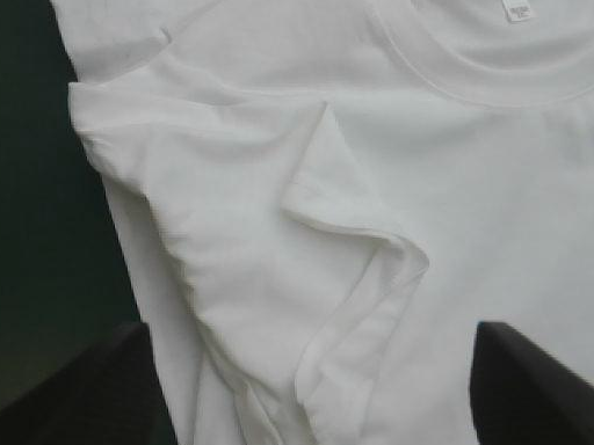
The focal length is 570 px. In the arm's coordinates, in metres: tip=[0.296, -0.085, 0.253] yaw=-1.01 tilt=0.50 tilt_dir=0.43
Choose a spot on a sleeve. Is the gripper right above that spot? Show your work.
Sleeve: at (299, 271)
Where the gripper would land: (293, 317)
Gap right in the image ≈ 0.004 m
Gap up in the image ≈ 0.023 m
Image right, in the arm's axes = (cos(yaw), sin(yaw)) = (cos(-1.01), sin(-1.01)) = (0.532, -0.847)
Image up, in the arm's axes = (-sin(yaw), cos(yaw)) = (0.847, 0.532)
Move = gap right × image right + gap up × image up = 0.004 × (0.532, -0.847) + 0.023 × (0.847, 0.532) = (0.022, 0.009) m
New position = tip + move = (0.296, -0.085) + (0.022, 0.009) = (0.318, -0.076) m
Distance to move = √(0.022² + 0.009²) = 0.024 m
Lined up (within 0.02 m)? 0.024 ≥ 0.02, so no
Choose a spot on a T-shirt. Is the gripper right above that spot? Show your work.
T-shirt: at (382, 159)
Where the gripper would land: (293, 317)
Gap right in the image ≈ 0.051 m
Gap up in the image ≈ 0.083 m
Image right, in the arm's axes = (cos(yaw), sin(yaw)) = (cos(-1.01), sin(-1.01)) = (0.532, -0.847)
Image up, in the arm's axes = (-sin(yaw), cos(yaw)) = (0.847, 0.532)
Move = gap right × image right + gap up × image up = 0.051 × (0.532, -0.847) + 0.083 × (0.847, 0.532) = (0.097, 0.001) m
New position = tip + move = (0.296, -0.085) + (0.097, 0.001) = (0.393, -0.084) m
Distance to move = √(0.097² + 0.001²) = 0.097 m
Lined up (within 0.02 m)? 0.097 ≥ 0.02, so no
